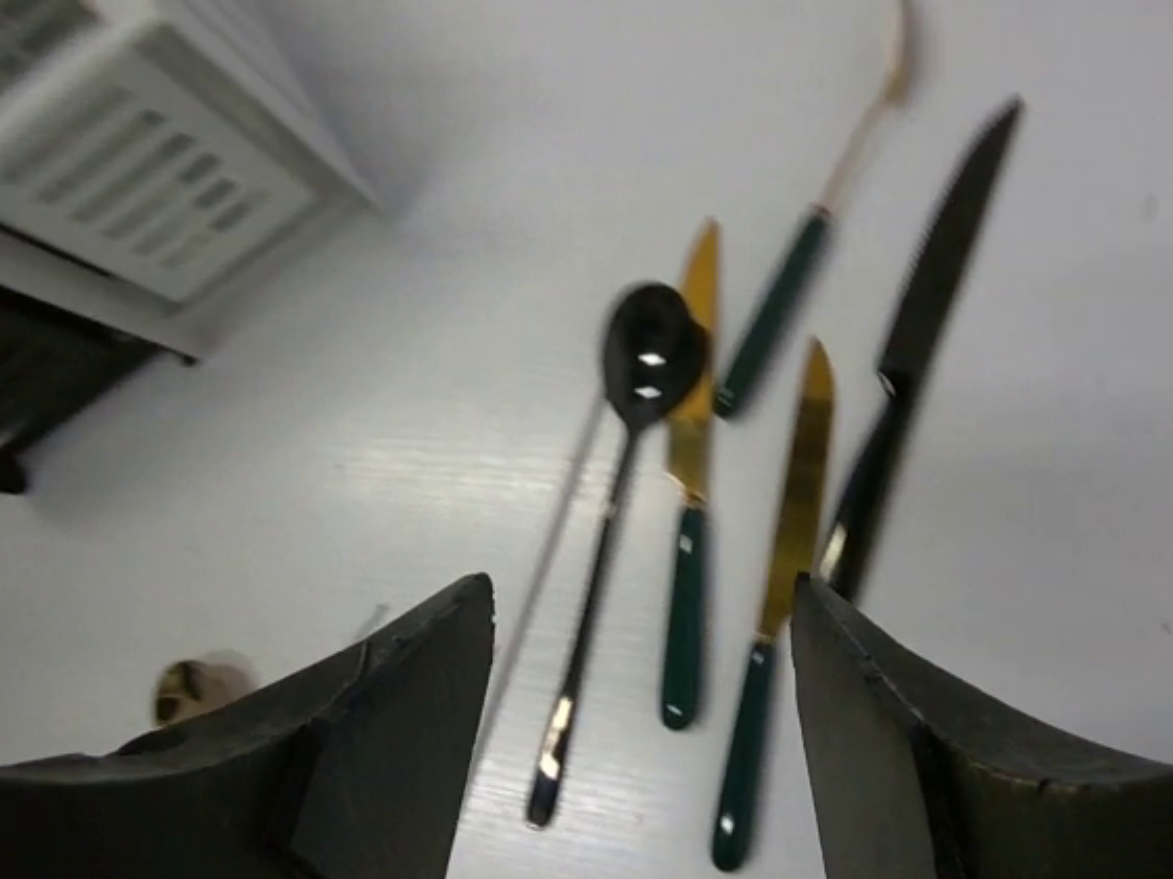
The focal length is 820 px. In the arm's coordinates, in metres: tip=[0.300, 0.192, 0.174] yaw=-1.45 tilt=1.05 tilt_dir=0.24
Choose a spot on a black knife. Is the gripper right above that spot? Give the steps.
Black knife: pixel (940, 262)
Spot straight below the gripper: (752, 617)
Gap right in the image: about 0.076 m
Gap up in the image: about 0.134 m
Image right, in the arm's axes = (cos(yaw), sin(yaw)) = (cos(-1.45), sin(-1.45)) = (0.121, -0.993)
Image up, in the arm's axes = (-sin(yaw), cos(yaw)) = (0.993, 0.121)
Move = gap right * image right + gap up * image up = 0.076 * (0.121, -0.993) + 0.134 * (0.993, 0.121) = (0.142, -0.059) m
New position = tip + move = (0.300, 0.192) + (0.142, -0.059) = (0.442, 0.133) m
Length of the move = sqrt(0.142^2 + (-0.059)^2) = 0.154 m
Lined up (within 0.02 m)? 0.154 >= 0.02, so no
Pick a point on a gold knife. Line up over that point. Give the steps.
Gold knife: pixel (802, 502)
Spot straight below the gripper: (752, 617)
Gap right in the image: about 0.020 m
Gap up in the image: about 0.043 m
Image right, in the arm's axes = (cos(yaw), sin(yaw)) = (cos(-1.45), sin(-1.45)) = (0.121, -0.993)
Image up, in the arm's axes = (-sin(yaw), cos(yaw)) = (0.993, 0.121)
Move = gap right * image right + gap up * image up = 0.020 * (0.121, -0.993) + 0.043 * (0.993, 0.121) = (0.045, -0.015) m
New position = tip + move = (0.300, 0.192) + (0.045, -0.015) = (0.345, 0.177) m
Length of the move = sqrt(0.045^2 + (-0.015)^2) = 0.047 m
Lined up before moving (within 0.02 m)? 0.047 >= 0.02, so no
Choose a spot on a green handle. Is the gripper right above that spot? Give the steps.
Green handle: pixel (792, 276)
Spot straight below the gripper: (752, 617)
Gap right in the image: about 0.020 m
Gap up in the image: about 0.129 m
Image right, in the arm's axes = (cos(yaw), sin(yaw)) = (cos(-1.45), sin(-1.45)) = (0.121, -0.993)
Image up, in the arm's axes = (-sin(yaw), cos(yaw)) = (0.993, 0.121)
Move = gap right * image right + gap up * image up = 0.020 * (0.121, -0.993) + 0.129 * (0.993, 0.121) = (0.131, -0.004) m
New position = tip + move = (0.300, 0.192) + (0.131, -0.004) = (0.431, 0.188) m
Length of the move = sqrt(0.131^2 + (-0.004)^2) = 0.131 m
Lined up (within 0.02 m)? 0.131 >= 0.02, so no
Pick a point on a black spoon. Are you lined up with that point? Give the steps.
Black spoon: pixel (654, 339)
Spot straight below the gripper: (752, 617)
Gap right in the image: about -0.032 m
Gap up in the image: about 0.104 m
Image right, in the arm's axes = (cos(yaw), sin(yaw)) = (cos(-1.45), sin(-1.45)) = (0.121, -0.993)
Image up, in the arm's axes = (-sin(yaw), cos(yaw)) = (0.993, 0.121)
Move = gap right * image right + gap up * image up = -0.032 * (0.121, -0.993) + 0.104 * (0.993, 0.121) = (0.099, 0.044) m
New position = tip + move = (0.300, 0.192) + (0.099, 0.044) = (0.399, 0.236) m
Length of the move = sqrt(0.099^2 + 0.044^2) = 0.108 m
Lined up (within 0.02 m)? 0.108 >= 0.02, so no
